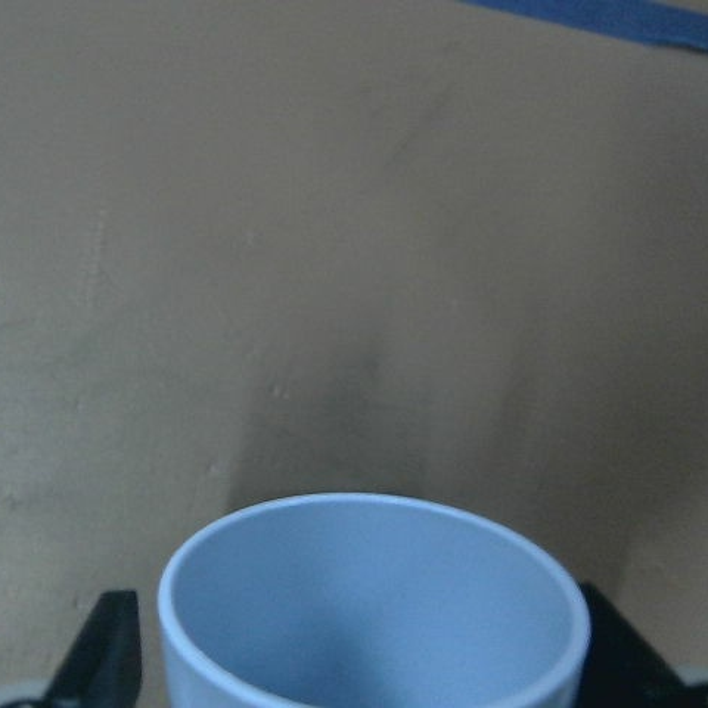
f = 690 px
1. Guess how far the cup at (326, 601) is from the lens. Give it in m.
It's about 0.165 metres away.
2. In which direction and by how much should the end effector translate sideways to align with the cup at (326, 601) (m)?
Around 0.004 metres left.
